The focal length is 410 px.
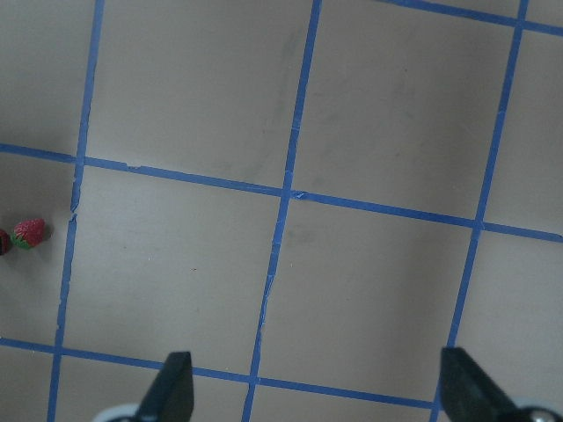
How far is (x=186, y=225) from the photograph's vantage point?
48.7cm

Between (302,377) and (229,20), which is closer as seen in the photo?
(229,20)

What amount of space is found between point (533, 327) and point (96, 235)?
1.802 feet

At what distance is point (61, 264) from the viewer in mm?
486

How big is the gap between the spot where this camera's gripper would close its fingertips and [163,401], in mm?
66

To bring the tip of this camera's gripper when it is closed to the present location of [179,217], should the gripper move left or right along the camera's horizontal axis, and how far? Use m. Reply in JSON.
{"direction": "left", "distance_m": 0.136}

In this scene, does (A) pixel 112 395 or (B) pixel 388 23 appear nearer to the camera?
(B) pixel 388 23

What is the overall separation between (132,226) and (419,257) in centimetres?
34.8

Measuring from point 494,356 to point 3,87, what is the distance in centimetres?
67.4

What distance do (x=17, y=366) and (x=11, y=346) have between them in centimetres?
2.5

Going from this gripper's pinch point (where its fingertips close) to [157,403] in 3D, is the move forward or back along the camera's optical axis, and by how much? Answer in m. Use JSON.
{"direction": "back", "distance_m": 0.049}

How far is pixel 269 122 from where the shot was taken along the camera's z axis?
0.479 m

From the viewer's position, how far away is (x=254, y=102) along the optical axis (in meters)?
0.476

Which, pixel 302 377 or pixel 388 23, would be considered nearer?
pixel 388 23

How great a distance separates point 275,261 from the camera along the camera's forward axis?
0.494 meters

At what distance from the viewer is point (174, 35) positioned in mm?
467

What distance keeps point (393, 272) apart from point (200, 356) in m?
0.259

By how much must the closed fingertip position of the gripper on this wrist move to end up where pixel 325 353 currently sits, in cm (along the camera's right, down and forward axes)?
(4.0, 11.8, 34.6)

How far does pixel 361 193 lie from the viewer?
490mm

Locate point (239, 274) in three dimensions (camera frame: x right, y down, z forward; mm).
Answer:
(-52, 75, 494)

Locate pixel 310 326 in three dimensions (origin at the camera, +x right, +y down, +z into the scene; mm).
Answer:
(34, 140, 503)

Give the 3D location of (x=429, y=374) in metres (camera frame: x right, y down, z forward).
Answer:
(0.185, 0.203, 0.512)

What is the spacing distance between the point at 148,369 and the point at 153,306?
80 mm

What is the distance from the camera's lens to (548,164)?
49.1cm

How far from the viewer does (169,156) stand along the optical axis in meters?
0.479
